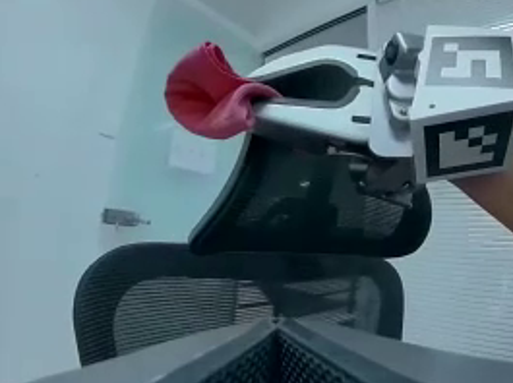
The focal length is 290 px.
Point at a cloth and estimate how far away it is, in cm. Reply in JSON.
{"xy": [206, 91], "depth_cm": 19.8}
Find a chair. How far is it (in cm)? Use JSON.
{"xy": [231, 291], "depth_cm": 32.9}
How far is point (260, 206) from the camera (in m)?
0.280
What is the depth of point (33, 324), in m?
1.048
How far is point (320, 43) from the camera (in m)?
1.759
